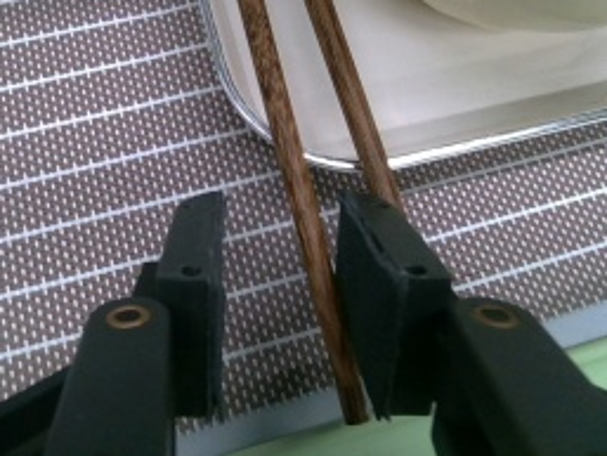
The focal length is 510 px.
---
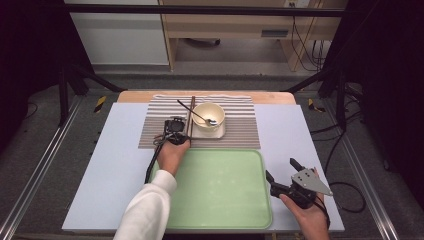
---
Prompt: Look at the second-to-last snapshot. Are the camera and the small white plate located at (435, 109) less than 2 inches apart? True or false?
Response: false

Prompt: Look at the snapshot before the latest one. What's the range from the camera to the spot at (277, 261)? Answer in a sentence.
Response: Relative to the camera, the spot at (277, 261) sits at a depth of 4.7 inches.

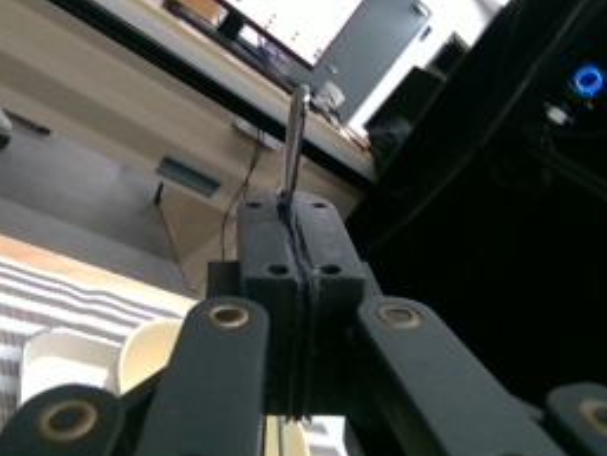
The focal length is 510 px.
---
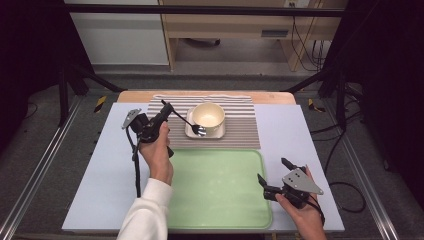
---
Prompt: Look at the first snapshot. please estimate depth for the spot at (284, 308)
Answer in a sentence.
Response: Seen from the camera, the spot at (284, 308) lies at a depth of 4.7 inches.

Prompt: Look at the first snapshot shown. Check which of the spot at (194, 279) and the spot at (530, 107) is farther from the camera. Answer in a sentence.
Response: From the camera's viewpoint, the farther of the spot at (194, 279) and the spot at (530, 107) is the spot at (530, 107).

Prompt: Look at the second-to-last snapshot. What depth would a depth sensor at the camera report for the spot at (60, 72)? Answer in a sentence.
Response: Judging by eye, the spot at (60, 72) is 47.1 inches from the camera.

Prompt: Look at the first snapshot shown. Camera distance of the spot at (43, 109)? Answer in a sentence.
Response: The camera sees the spot at (43, 109) at a depth of 4.6 inches.

